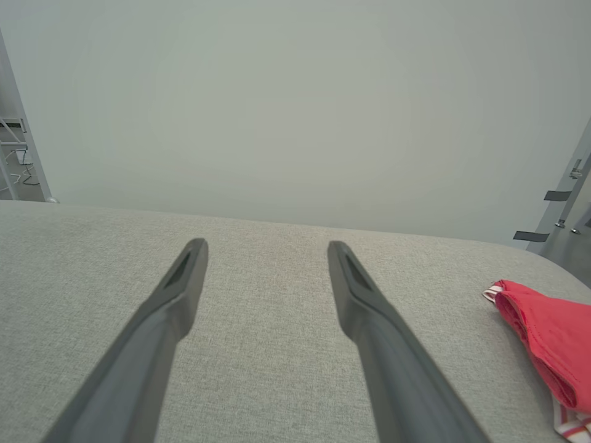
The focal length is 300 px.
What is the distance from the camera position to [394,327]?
76 mm

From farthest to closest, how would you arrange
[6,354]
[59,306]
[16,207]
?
[16,207], [59,306], [6,354]

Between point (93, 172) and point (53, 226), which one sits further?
point (93, 172)

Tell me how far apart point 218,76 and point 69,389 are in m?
0.561

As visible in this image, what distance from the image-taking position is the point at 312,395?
225mm

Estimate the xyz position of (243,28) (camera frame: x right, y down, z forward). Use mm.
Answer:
(-95, -354, 541)

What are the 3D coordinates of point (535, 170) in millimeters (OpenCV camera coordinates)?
(451, -96, 621)

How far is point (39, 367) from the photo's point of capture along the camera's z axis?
213 mm

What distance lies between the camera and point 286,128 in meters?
0.619

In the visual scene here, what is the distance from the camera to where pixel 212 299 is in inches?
11.71

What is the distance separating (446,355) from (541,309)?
0.095 metres

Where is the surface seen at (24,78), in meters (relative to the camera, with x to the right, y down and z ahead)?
(-0.632, -0.338, 0.617)

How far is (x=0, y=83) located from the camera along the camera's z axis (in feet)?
7.280

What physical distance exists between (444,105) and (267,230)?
40.0 centimetres

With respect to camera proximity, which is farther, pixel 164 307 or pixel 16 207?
pixel 16 207

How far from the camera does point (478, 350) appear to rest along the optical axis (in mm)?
284

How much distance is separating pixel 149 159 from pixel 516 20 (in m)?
0.739

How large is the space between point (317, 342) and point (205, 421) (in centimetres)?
11.0

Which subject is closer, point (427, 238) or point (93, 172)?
point (427, 238)

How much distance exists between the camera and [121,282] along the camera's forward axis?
30.5 cm

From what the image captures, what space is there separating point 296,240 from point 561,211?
57.3cm

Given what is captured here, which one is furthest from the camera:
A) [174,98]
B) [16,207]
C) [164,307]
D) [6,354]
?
[174,98]

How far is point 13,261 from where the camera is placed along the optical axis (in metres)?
0.317
